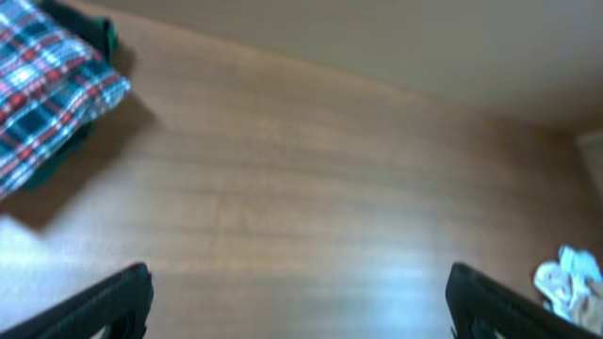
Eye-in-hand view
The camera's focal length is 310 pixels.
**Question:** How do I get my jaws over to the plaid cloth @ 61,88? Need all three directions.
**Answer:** Left by 25.7 cm, up by 0.9 cm, forward by 25.7 cm

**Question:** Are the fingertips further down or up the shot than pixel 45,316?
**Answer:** Up

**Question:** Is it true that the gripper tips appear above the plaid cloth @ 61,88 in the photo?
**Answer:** No

